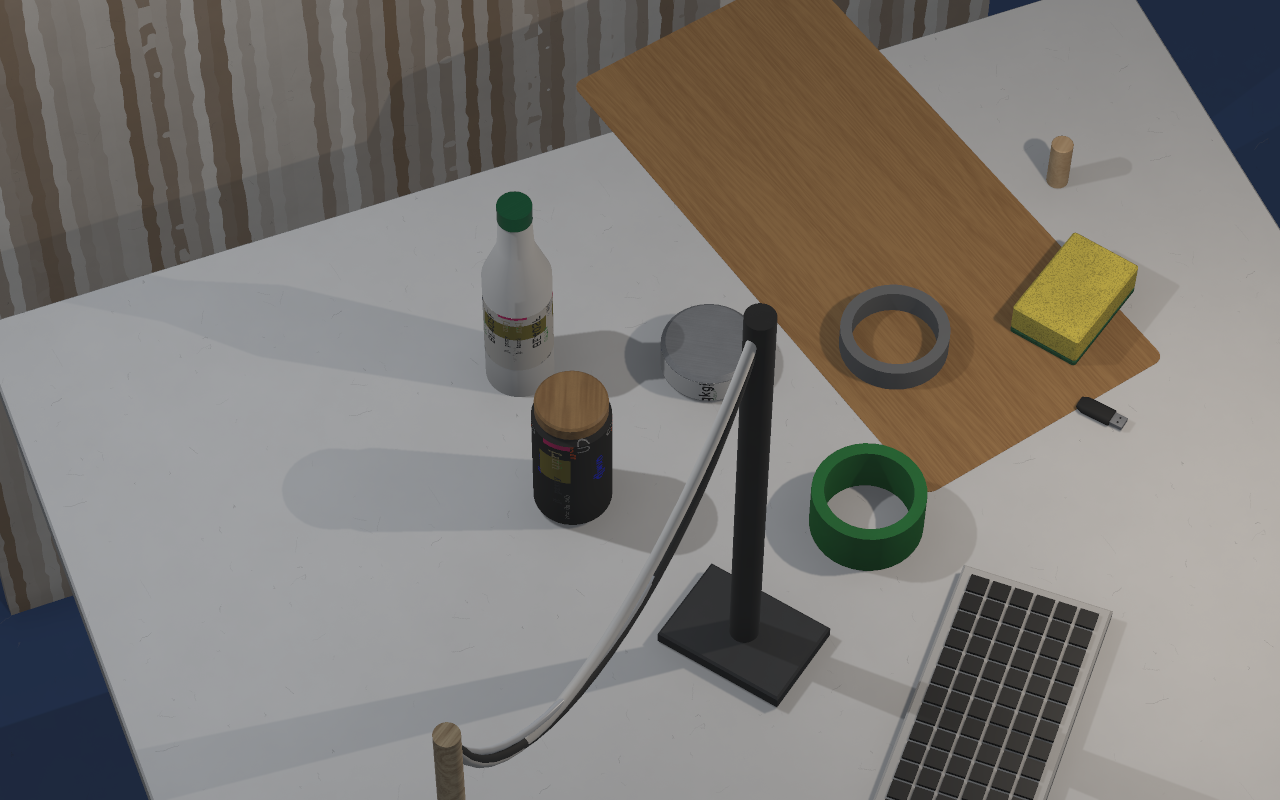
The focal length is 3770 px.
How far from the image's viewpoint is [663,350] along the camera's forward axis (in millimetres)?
3261

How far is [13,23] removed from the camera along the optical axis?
3.413 meters

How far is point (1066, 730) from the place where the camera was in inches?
120.70

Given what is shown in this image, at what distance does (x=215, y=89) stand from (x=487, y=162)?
1.171 ft

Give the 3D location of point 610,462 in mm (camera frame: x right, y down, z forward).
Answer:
(-25, 52, 3153)

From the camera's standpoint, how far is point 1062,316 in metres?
3.278

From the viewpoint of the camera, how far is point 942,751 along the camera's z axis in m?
3.054

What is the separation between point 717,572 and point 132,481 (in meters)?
0.508

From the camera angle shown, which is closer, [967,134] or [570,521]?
[570,521]

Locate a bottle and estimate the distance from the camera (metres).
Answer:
[517, 303], 3.160 metres

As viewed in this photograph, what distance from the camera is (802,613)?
3.129 meters

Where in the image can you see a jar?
(572,448)

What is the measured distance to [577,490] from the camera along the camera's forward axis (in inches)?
123.84

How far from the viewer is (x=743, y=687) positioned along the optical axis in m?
3.099

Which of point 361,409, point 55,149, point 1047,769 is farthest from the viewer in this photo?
point 55,149

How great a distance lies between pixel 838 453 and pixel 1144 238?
15.46 inches

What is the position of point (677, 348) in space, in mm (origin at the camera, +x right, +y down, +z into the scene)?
(32, -45, 3259)

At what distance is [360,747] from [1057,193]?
2.739ft
